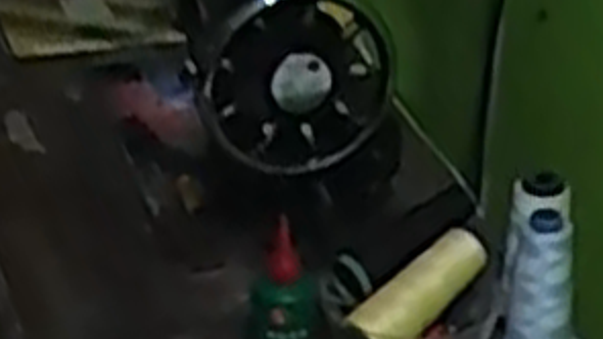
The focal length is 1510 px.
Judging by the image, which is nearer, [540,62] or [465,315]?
[465,315]

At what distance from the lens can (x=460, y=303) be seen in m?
1.044

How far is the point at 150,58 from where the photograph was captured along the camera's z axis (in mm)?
1438

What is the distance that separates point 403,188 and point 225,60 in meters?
0.190

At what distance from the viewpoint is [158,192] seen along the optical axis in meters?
1.169

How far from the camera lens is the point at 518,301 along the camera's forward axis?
40.21 inches

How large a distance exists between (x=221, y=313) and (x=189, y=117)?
1.059 feet

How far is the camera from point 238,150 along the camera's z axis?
1.088m

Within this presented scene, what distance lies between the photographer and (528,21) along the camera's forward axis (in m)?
1.217

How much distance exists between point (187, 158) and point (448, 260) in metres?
0.343

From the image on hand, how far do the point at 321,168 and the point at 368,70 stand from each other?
0.080 meters

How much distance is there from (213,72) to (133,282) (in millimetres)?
179

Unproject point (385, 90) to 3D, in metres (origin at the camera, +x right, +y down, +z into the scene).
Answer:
(0.061, -0.057, 1.094)

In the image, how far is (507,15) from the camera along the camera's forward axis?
1208 millimetres

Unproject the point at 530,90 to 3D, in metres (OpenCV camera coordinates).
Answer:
(0.184, -0.064, 1.214)

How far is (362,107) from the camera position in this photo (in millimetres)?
1101

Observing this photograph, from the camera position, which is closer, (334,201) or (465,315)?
(465,315)

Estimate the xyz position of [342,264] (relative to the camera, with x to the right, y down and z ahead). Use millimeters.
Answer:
(28, 65, 1029)

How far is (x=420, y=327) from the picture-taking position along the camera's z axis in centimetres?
102.5

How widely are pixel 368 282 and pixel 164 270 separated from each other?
0.172 m
